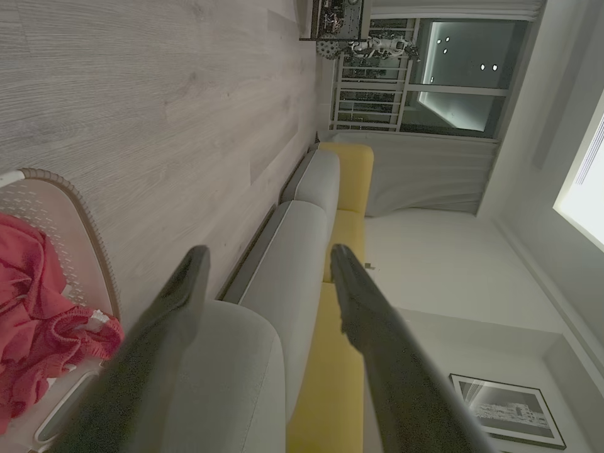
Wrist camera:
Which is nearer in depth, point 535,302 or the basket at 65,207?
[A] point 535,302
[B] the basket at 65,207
B
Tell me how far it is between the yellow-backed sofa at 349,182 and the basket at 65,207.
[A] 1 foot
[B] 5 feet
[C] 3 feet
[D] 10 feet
D
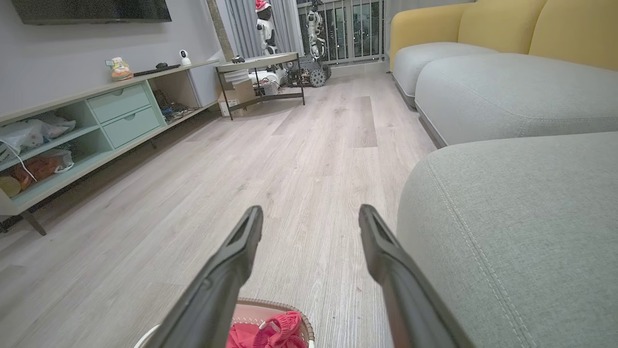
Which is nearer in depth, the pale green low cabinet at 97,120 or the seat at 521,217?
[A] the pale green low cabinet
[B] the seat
B
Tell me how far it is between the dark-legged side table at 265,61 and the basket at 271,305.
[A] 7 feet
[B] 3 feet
A
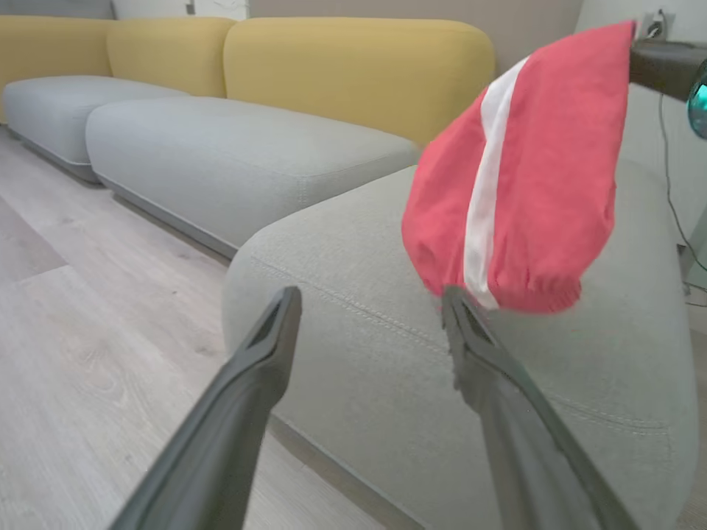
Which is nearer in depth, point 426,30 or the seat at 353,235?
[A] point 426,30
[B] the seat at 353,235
B
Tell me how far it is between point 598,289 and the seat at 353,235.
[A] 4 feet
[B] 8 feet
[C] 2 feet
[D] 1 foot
D
